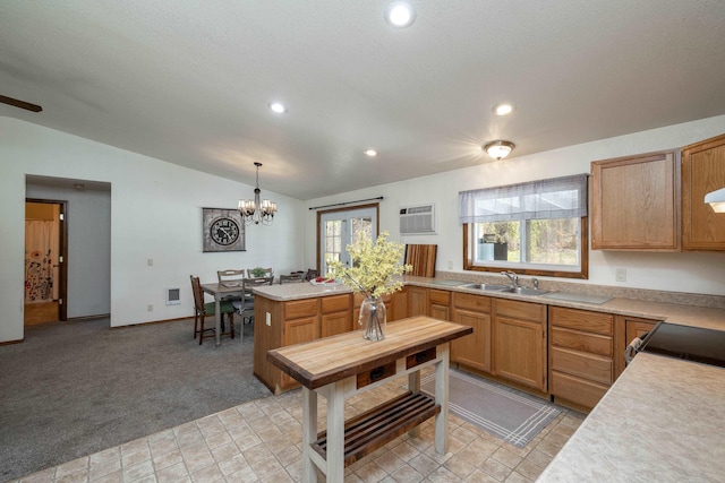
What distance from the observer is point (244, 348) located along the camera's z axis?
4.01 metres

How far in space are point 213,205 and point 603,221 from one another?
19.3ft

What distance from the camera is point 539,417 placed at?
242 cm

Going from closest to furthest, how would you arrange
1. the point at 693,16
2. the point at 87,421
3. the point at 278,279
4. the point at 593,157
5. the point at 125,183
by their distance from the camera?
the point at 693,16
the point at 87,421
the point at 593,157
the point at 125,183
the point at 278,279

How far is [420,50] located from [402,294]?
2.67 metres

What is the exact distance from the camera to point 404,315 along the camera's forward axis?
12.5 ft

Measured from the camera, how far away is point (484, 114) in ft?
8.16

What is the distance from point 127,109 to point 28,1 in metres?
1.49

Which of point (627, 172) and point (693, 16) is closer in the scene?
point (693, 16)

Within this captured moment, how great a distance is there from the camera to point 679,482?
645 millimetres

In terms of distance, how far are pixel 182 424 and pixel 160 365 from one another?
143 centimetres

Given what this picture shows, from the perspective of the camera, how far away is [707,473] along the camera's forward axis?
67 centimetres

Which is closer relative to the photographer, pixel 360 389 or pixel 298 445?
pixel 360 389

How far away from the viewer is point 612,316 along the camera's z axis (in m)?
2.30

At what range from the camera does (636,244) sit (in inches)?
92.8

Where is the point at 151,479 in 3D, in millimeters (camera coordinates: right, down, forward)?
(-1258, 1416, 1808)

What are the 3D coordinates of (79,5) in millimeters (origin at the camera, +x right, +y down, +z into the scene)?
(-1831, -1534, 1967)

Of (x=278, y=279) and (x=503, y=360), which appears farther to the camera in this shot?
(x=278, y=279)

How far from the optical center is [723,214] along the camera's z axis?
1.83m

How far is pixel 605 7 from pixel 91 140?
6.33 metres

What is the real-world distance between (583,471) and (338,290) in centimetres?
252

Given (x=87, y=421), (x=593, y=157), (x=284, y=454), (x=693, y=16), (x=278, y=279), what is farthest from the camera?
(x=278, y=279)

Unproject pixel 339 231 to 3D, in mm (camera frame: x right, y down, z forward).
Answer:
(-466, -205, 6094)
